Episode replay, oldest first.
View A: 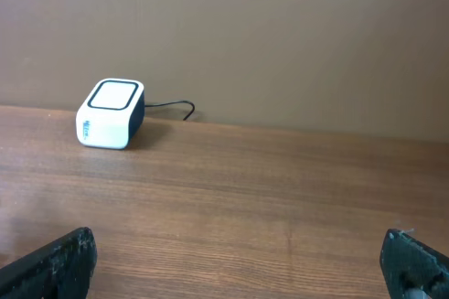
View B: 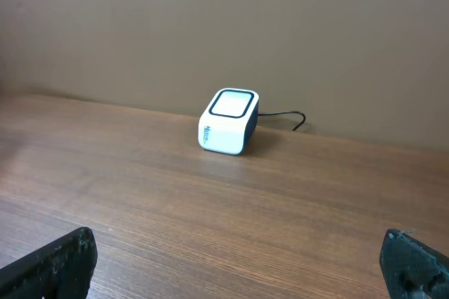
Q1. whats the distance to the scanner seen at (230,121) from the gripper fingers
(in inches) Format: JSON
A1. {"result_in": 17.2}

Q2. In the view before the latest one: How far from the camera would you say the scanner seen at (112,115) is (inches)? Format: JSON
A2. {"result_in": 19.2}

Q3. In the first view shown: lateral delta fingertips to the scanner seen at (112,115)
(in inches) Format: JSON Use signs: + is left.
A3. {"left_in": 8.3}

